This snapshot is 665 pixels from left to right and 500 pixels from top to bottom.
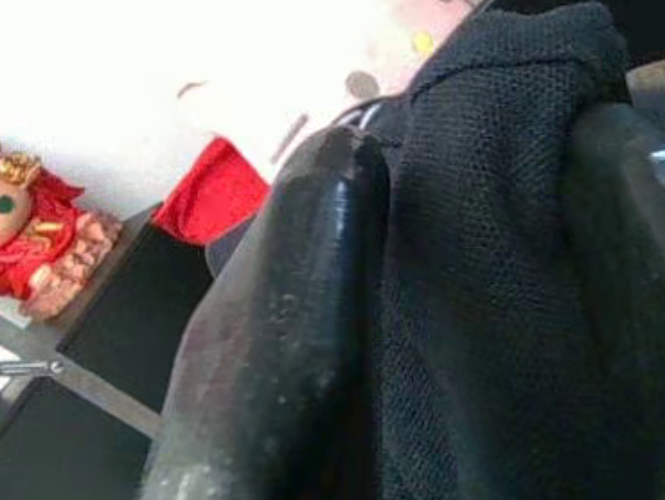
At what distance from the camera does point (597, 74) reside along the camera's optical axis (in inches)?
3.64

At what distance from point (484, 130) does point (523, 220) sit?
0.012 m

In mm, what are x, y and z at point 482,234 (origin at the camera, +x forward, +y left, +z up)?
(92, -19, 2)

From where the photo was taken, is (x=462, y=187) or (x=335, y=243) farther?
(x=462, y=187)

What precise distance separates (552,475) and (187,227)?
2.881 feet

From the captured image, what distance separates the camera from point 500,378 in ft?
0.319

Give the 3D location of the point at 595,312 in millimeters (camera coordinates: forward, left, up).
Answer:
(85, -31, -7)

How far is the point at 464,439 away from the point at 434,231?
30 millimetres

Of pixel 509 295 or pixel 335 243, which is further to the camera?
pixel 509 295

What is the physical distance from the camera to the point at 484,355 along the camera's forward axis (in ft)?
0.320

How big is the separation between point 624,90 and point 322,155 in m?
0.043

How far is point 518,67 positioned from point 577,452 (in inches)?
2.00

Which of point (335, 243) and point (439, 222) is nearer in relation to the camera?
point (335, 243)

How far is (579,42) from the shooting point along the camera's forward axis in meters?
0.094

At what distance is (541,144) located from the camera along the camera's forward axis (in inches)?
3.48

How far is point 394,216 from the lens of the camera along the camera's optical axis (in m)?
0.094

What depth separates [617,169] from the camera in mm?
77

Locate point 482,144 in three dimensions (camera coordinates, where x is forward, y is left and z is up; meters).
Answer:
(0.089, -0.019, 0.013)

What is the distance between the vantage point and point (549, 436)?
0.096 m

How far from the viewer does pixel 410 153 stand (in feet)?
0.307
